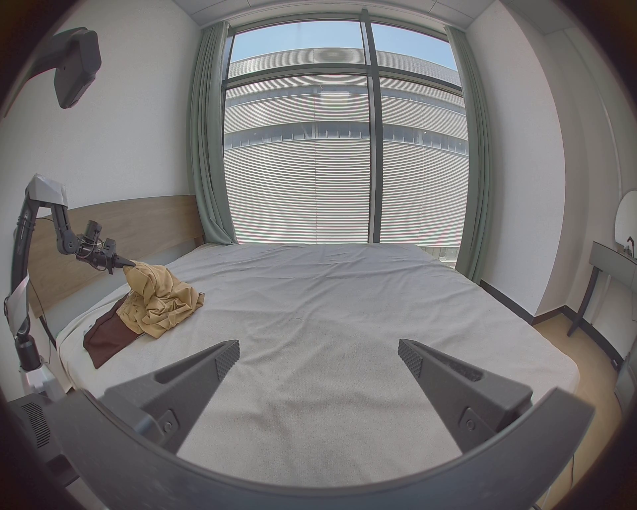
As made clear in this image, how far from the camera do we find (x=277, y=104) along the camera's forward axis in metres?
1.228

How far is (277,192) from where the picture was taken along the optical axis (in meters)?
1.464

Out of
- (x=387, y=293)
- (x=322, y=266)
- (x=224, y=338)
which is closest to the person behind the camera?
(x=224, y=338)

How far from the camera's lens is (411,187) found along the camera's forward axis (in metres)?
1.326

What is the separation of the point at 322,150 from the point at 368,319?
141.3 centimetres

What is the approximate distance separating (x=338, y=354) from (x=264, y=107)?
1.882 meters

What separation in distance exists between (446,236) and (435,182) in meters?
0.523

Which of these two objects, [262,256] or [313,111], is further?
[313,111]

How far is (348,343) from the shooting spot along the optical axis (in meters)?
0.422

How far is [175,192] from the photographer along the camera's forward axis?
1138 mm

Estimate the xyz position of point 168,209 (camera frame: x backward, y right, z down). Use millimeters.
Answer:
(-1047, -1162, -358)

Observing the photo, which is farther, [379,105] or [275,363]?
[379,105]

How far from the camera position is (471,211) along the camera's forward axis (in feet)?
3.957

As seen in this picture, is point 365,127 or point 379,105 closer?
point 379,105

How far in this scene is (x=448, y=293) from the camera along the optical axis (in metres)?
0.627

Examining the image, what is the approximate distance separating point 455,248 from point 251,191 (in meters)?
2.048

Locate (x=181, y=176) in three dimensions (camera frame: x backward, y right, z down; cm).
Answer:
(-119.2, -121.0, -70.0)

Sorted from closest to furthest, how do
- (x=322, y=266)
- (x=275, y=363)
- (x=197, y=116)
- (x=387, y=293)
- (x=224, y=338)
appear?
(x=275, y=363) → (x=224, y=338) → (x=387, y=293) → (x=322, y=266) → (x=197, y=116)

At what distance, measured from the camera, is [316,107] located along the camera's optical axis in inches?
48.93

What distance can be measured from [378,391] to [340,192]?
1468 millimetres

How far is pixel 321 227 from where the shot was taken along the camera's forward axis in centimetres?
157.1

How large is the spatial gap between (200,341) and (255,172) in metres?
1.421

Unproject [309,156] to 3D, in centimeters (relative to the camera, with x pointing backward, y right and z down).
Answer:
(-138.0, -7.3, -86.5)
